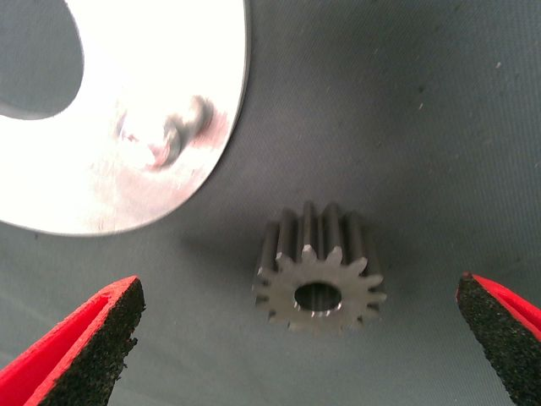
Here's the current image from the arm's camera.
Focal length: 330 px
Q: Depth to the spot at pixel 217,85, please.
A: 89mm.
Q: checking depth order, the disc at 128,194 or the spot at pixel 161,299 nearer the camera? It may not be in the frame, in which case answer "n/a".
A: The disc at 128,194.
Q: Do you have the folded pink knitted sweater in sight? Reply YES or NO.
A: NO.
